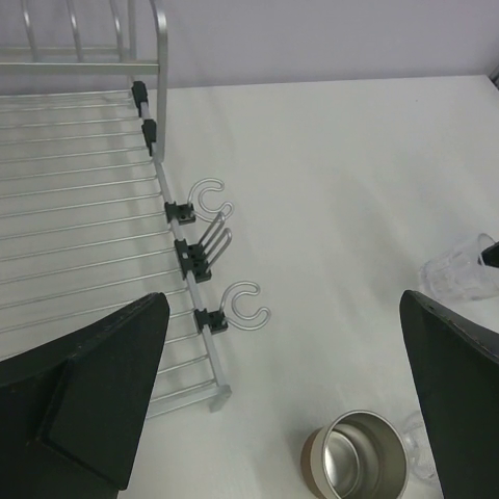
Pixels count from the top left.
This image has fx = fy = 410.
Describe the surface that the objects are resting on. They are resting on a plain white tabletop.
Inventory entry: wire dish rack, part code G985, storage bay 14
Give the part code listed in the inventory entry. Part code G985
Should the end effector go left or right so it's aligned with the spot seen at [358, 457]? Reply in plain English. To line up with the spot seen at [358, 457], the gripper must shift right.
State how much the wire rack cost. The photo can't show what the wire rack cost, so I can't tell.
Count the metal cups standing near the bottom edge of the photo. There is one metal cup.
